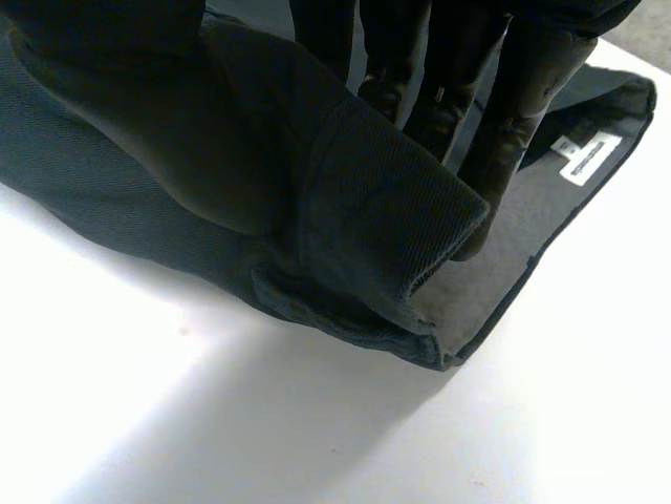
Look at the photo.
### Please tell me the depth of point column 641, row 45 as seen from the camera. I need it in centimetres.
57.8 cm.

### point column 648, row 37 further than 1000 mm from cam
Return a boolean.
False

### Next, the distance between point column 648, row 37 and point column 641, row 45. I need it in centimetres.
1.2 cm.

